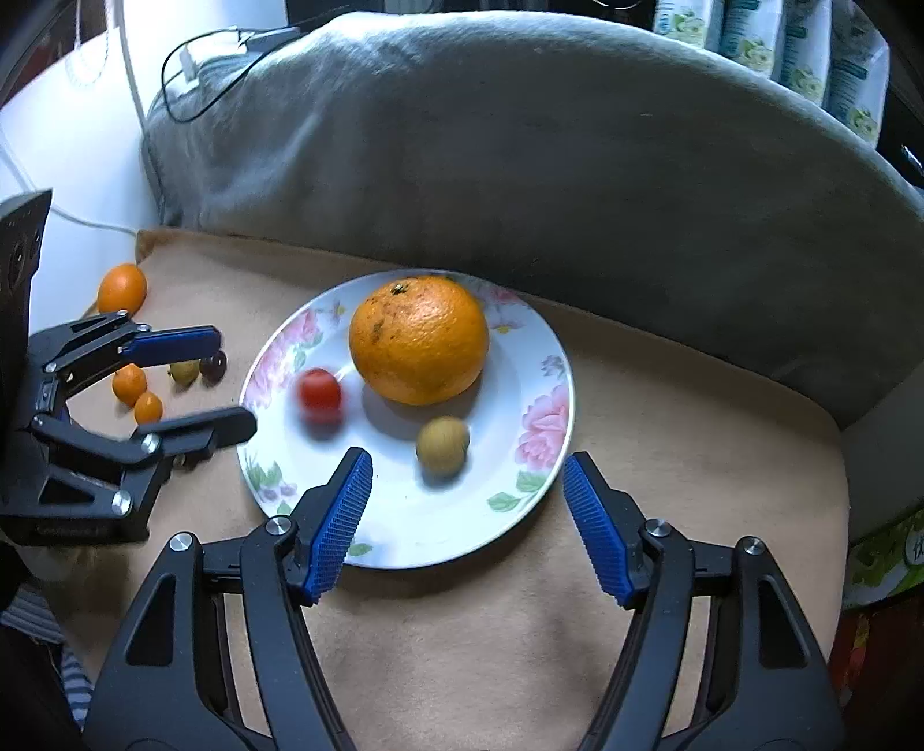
Which way, right or left, should the tomato at pixel (319, 393) be shifted to be centred horizontally in the image?
A. left B. right
B
Based on the photo, is the small brownish fruit at pixel (443, 445) too wide to grip with fingers that open to 4 centimetres?
A. Yes B. No
B
